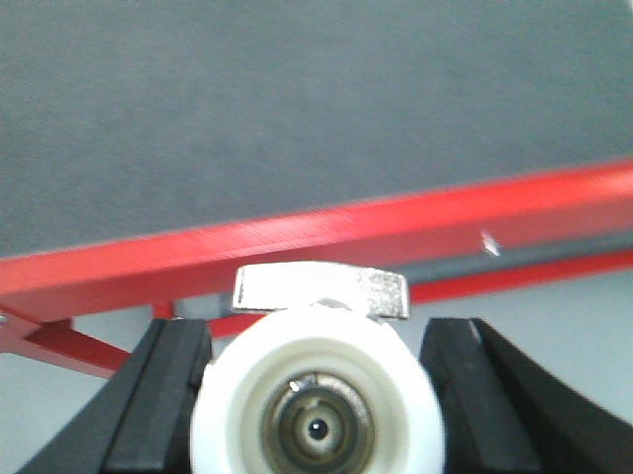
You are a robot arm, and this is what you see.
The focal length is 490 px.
Which is further into the scene, the spot at pixel [267, 206] or the white valve at [315, 375]?
The spot at pixel [267, 206].
Quick one: depth of the red frame rail at [326, 238], in mm?
Approximately 390 mm.
How far from the camera would you say the metal handle at [318, 288] is, in mm?
Approximately 116 mm.
At what distance from the camera does the spot at pixel [395, 202] appear, in mm?
Approximately 397 mm.
Tell me the distance between the red frame rail at [326, 238] and the metal handle at [318, 288]. Use mm.
Approximately 274 mm.
Please tell me the depth of the spot at pixel [455, 58] as seen from the camera. Use mm.
Approximately 525 mm.
For this image, determine the depth of the spot at pixel [157, 111]. Use mm.
Approximately 503 mm.
